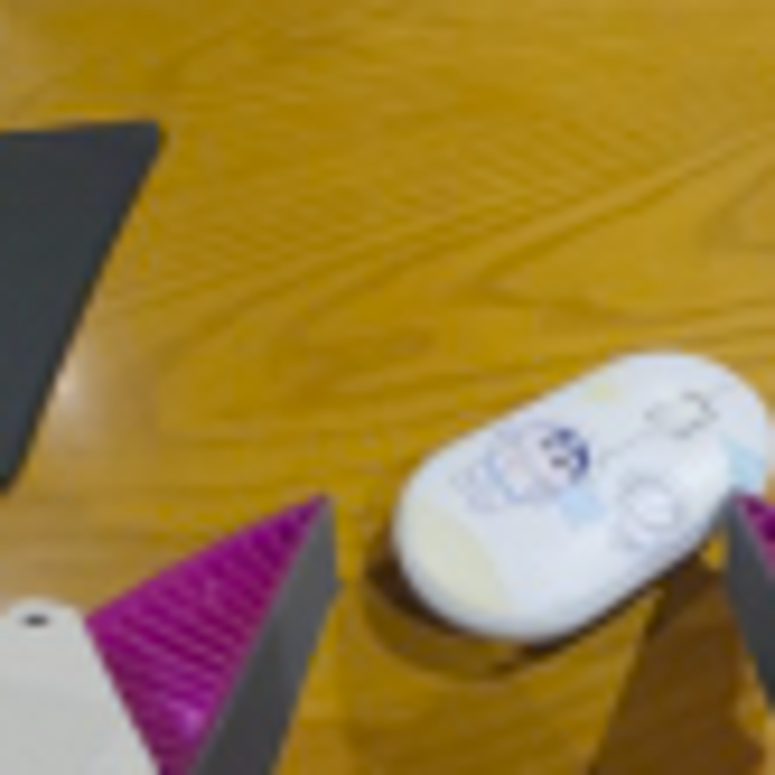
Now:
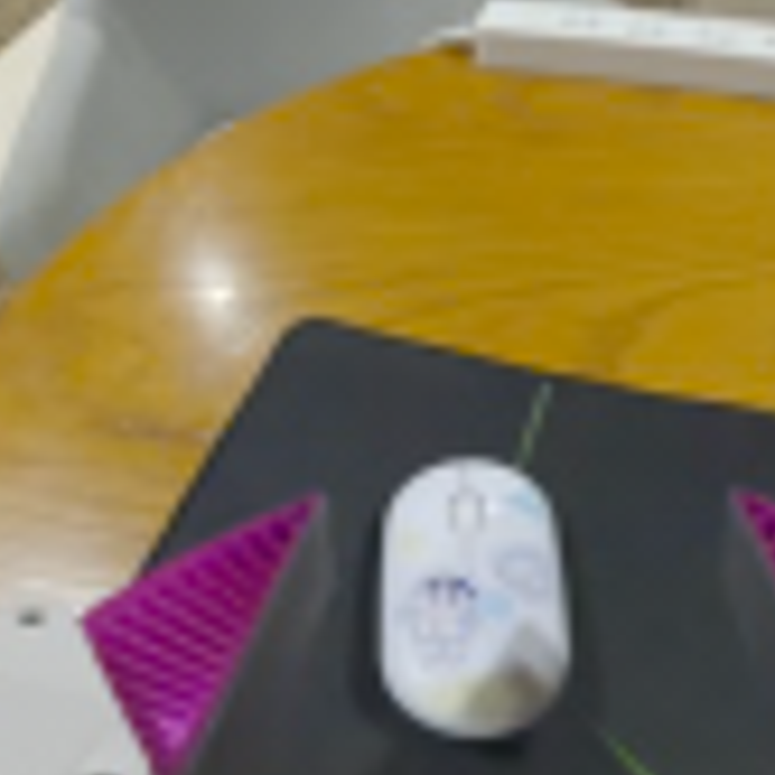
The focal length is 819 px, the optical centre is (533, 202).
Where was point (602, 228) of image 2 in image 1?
[46, 44]
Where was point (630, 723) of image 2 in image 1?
out of view
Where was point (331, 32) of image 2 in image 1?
hidden
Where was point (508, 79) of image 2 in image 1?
out of view
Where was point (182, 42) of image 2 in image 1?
out of view
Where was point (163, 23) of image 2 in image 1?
out of view
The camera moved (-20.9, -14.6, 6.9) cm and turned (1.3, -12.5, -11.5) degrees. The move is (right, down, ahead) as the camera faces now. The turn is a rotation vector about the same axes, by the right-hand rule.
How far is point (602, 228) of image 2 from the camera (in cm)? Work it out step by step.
Same point in image 1: (46, 44)
Lens distortion: too large to triangulate
Depth by eye: about 41.4 cm
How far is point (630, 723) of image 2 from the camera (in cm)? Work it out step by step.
Same point in image 1: out of view, so can't triangulate
Depth by eye: about 22.4 cm
